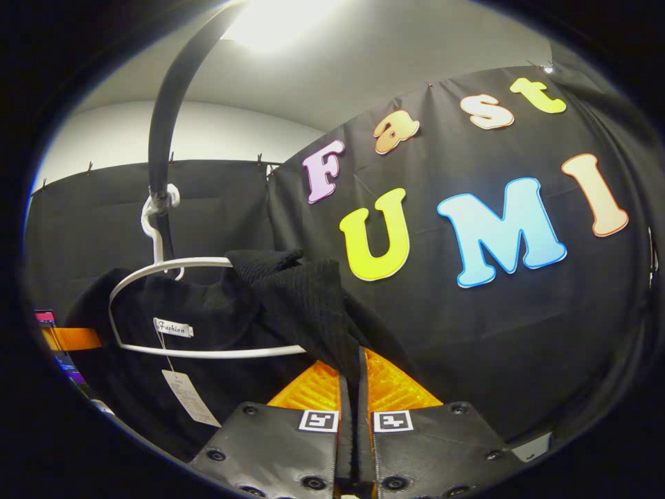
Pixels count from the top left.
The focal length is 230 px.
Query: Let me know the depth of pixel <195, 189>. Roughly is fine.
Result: 136 cm
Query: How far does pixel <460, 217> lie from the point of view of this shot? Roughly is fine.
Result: 60 cm
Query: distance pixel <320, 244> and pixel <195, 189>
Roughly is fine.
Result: 114 cm
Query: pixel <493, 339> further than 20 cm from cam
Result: yes
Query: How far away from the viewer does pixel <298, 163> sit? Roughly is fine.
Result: 119 cm
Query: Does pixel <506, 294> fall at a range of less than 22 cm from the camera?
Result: no
